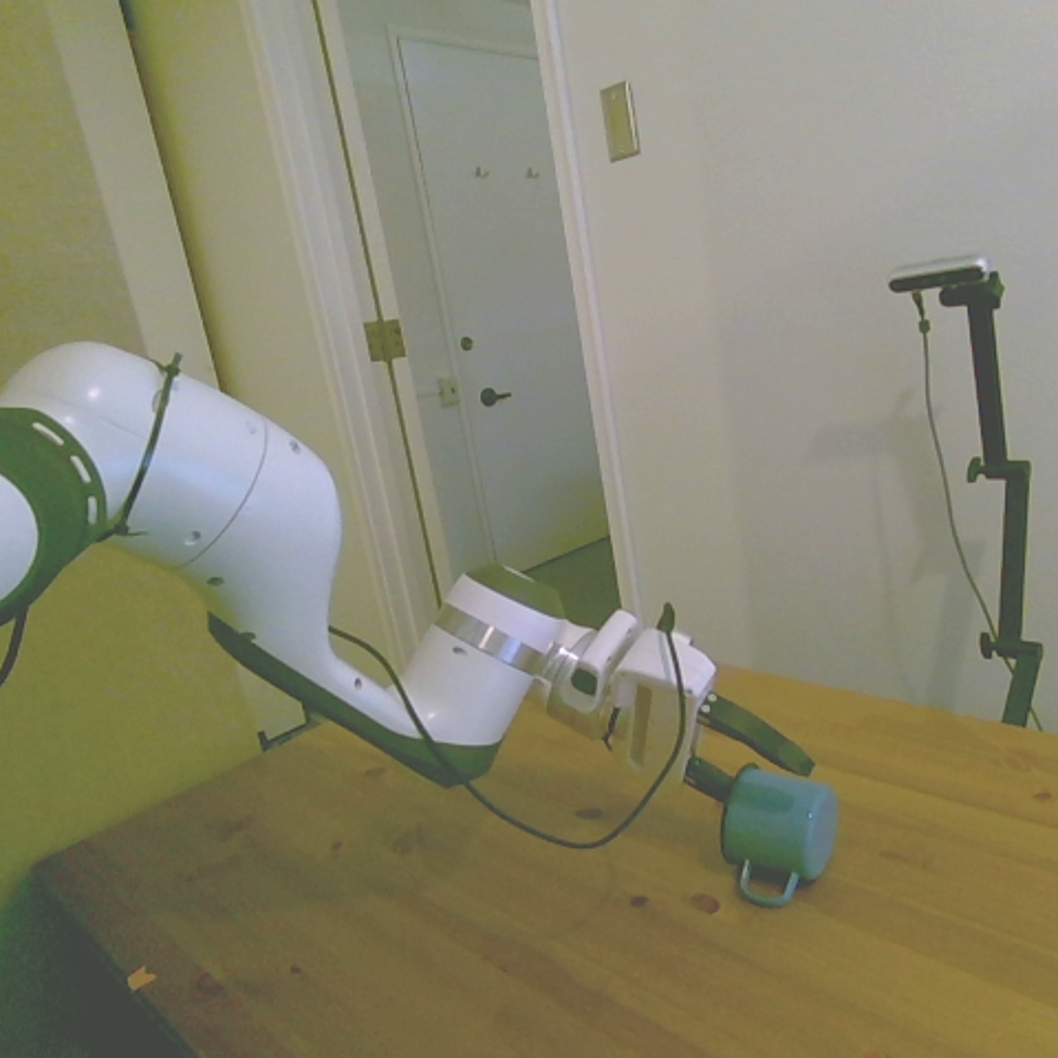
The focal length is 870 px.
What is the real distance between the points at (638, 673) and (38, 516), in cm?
41.4
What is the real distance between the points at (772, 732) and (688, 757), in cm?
12.3
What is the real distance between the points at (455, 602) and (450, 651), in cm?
4.0
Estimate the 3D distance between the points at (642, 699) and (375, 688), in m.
0.217
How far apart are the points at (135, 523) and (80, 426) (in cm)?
5.9
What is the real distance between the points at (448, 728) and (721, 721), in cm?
21.4
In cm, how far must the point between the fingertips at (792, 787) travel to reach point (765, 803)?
4.3
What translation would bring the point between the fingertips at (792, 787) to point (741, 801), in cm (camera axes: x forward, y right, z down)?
3.5, -3.9, 2.2
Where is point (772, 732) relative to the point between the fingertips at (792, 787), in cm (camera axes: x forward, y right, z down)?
-2.6, -2.0, -5.2
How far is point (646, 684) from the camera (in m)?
0.706
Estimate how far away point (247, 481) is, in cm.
50.4
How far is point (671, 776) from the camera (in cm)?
78.3
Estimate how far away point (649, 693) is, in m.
0.709
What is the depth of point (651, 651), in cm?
69.3
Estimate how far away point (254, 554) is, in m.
0.516
